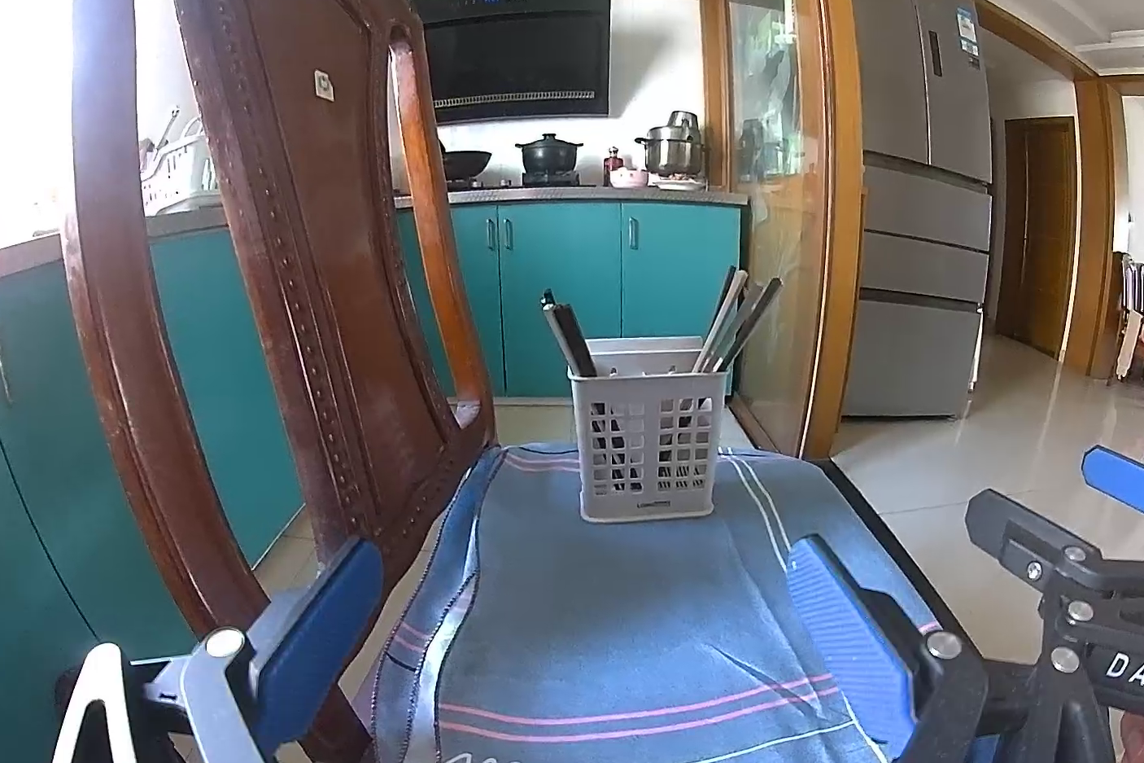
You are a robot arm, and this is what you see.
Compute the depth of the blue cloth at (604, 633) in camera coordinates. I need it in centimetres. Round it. 34 cm
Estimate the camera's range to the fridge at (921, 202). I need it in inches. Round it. 55 in
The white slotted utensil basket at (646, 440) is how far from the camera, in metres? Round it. 0.45 m
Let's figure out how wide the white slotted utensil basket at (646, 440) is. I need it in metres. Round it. 0.13 m
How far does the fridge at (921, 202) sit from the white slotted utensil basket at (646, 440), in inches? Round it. 66 in
